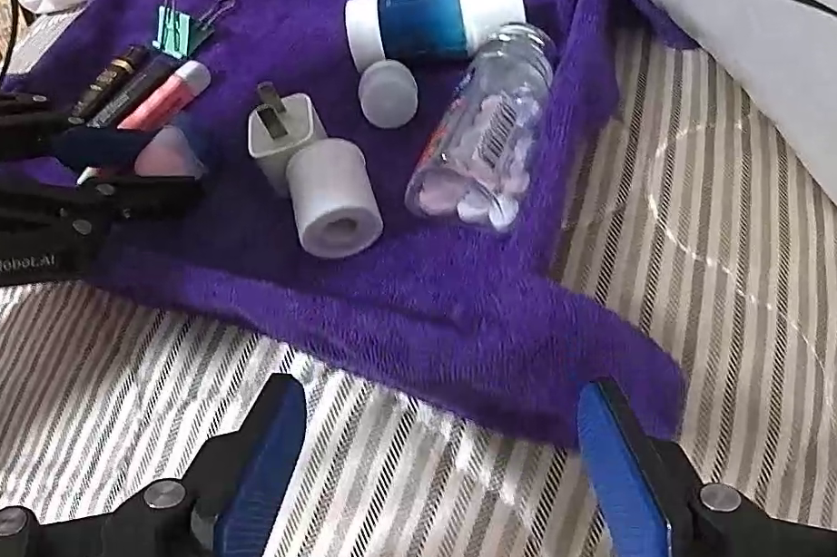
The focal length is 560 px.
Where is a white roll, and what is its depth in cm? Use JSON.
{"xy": [338, 218], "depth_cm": 18.1}
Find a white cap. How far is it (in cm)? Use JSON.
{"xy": [388, 86], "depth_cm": 21.0}
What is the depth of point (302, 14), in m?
0.288
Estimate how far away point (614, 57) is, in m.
0.222
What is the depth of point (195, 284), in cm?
16.3
